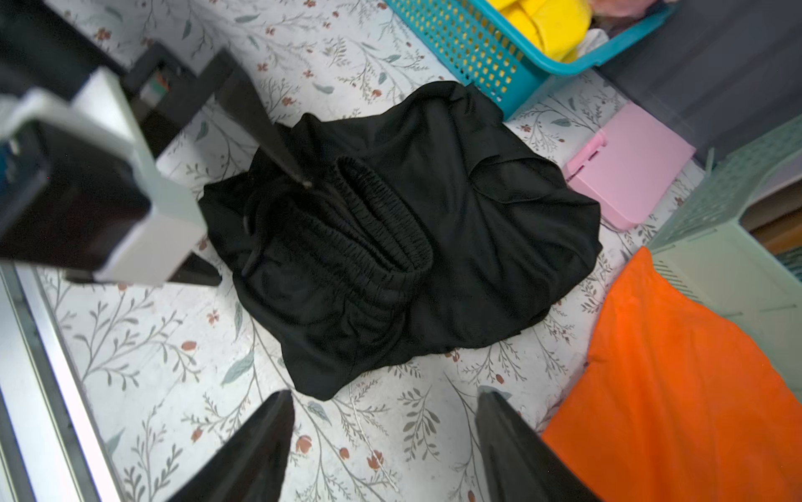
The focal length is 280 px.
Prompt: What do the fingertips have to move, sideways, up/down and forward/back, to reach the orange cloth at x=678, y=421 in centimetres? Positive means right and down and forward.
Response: (26.3, 16.0, 10.3)

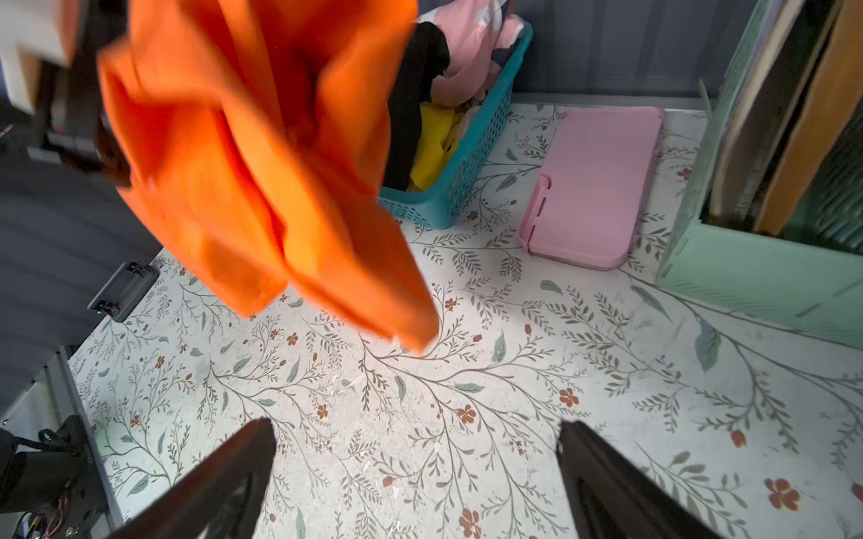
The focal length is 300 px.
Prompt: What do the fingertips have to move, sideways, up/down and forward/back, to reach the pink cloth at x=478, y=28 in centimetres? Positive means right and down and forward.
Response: (5.3, -14.7, 29.1)

